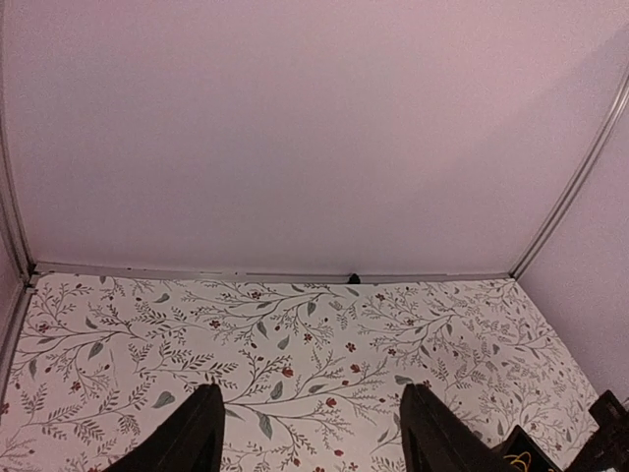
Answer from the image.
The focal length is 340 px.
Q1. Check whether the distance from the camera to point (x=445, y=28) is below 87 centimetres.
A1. Yes

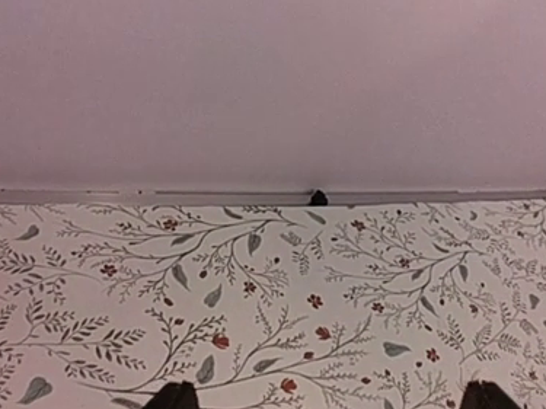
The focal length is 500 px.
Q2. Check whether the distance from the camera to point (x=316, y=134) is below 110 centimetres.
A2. Yes

